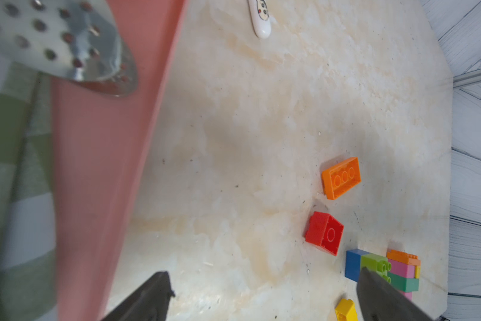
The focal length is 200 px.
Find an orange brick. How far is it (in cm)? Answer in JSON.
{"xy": [340, 178], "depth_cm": 23.4}
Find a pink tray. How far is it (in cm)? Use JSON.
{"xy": [102, 128], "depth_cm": 11.0}
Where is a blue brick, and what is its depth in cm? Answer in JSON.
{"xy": [354, 254], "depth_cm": 25.2}
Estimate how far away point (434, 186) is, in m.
0.503
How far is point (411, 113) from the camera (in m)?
0.413
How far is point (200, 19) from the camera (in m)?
0.147
